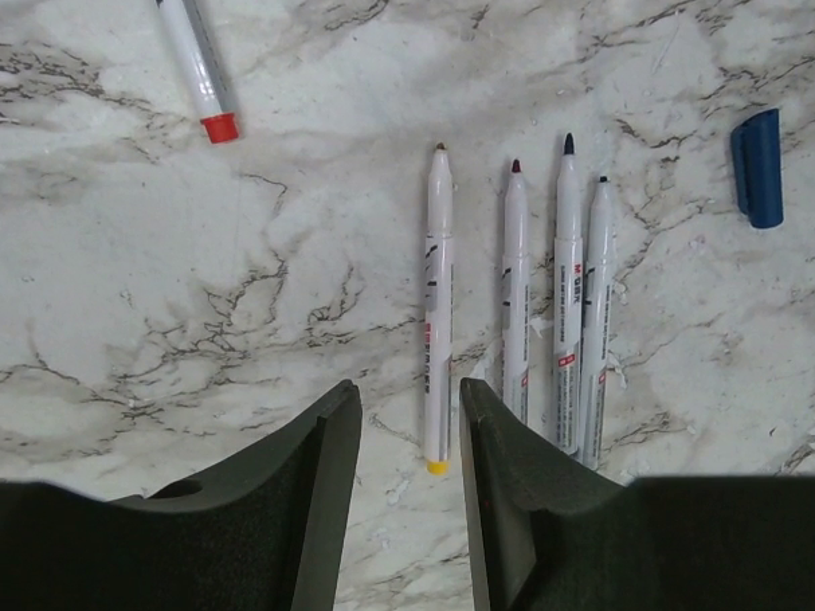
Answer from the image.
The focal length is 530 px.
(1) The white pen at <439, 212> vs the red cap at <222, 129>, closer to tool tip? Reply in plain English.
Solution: The hand is nearer to either the white pen at <439, 212> or the red cap at <222, 129>, and that one is the white pen.
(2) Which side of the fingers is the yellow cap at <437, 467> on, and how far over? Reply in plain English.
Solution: The horizontal offset in the image from the tool tip to the yellow cap at <437, 467> is 0.8 centimetres to the right.
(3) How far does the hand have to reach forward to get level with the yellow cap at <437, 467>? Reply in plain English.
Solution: The yellow cap at <437, 467> lies ahead of the gripper tips, along the gripper axis, by 1.2 centimetres.
